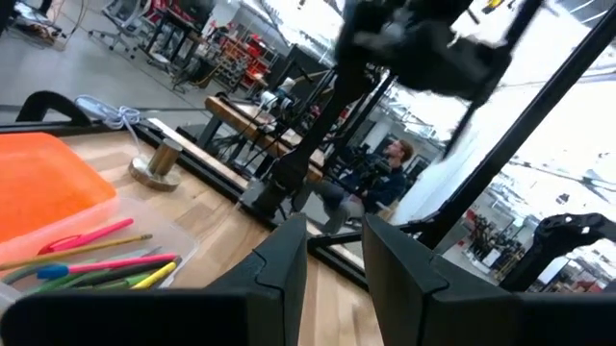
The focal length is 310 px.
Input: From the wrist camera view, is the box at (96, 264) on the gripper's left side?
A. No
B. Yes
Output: B.
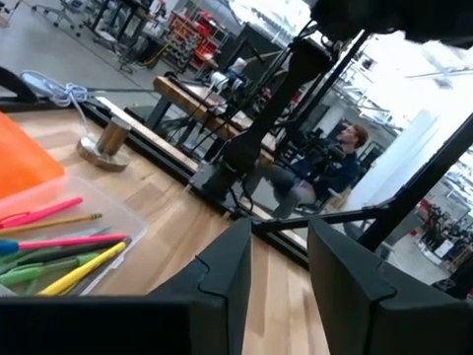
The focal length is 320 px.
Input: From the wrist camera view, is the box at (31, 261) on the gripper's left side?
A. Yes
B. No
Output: A.
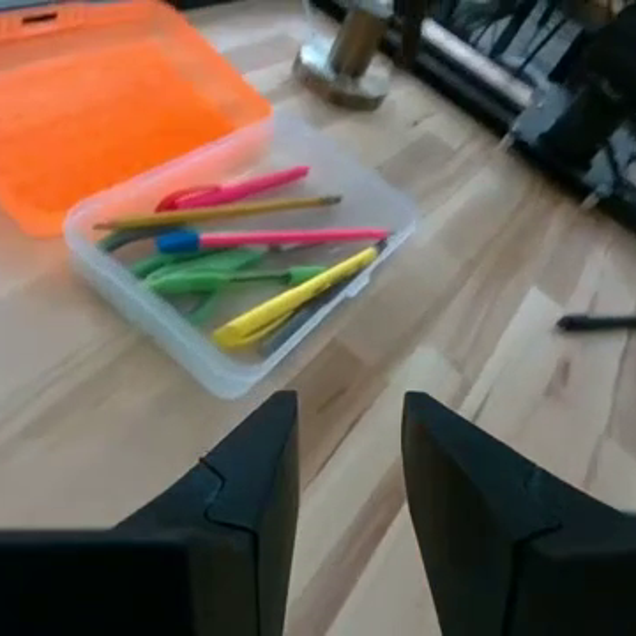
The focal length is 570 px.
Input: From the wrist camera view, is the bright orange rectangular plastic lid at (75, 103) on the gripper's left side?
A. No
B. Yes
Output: B.
